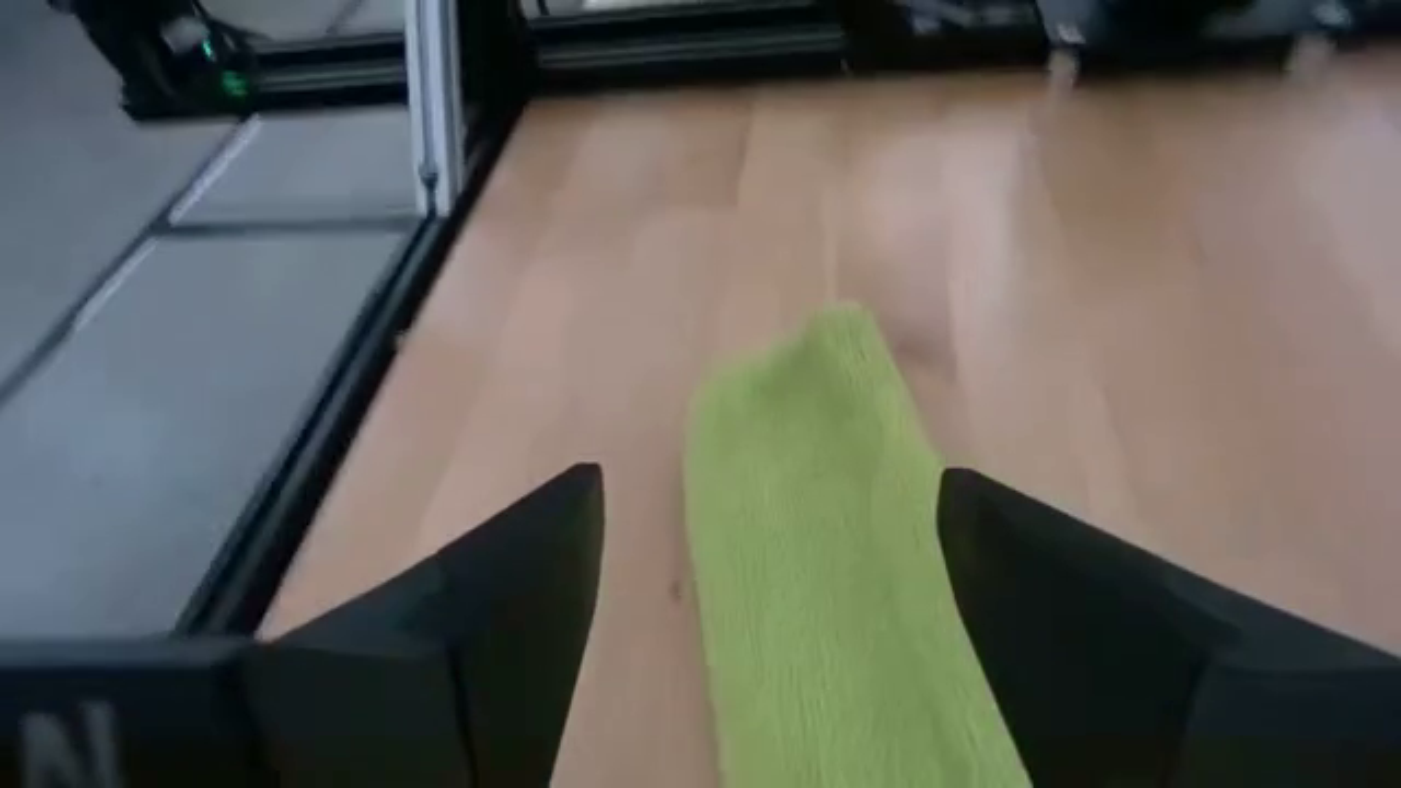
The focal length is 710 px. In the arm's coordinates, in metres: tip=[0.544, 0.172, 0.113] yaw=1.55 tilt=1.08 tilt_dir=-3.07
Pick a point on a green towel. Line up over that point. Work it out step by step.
Green towel: pixel (848, 688)
Going straight down, the gripper lands at: (808, 736)
Offset right in the image: about 0.013 m
Offset up in the image: about 0.012 m
Image right, in the arm's axes = (cos(yaw), sin(yaw)) = (cos(1.55), sin(1.55)) = (0.021, 1.000)
Image up, in the arm's axes = (-sin(yaw), cos(yaw)) = (-1.000, 0.021)
Move = offset right * image right + offset up * image up = 0.013 * (0.021, 1.000) + 0.012 * (-1.000, 0.021) = (-0.012, 0.013) m
Target = tip + move = (0.544, 0.172) + (-0.012, 0.013) = (0.532, 0.185) m
Length of the move = sqrt((-0.012)^2 + 0.013^2) = 0.018 m
Lined up before the move (within 0.02 m)? 0.018 < 0.02, so yes
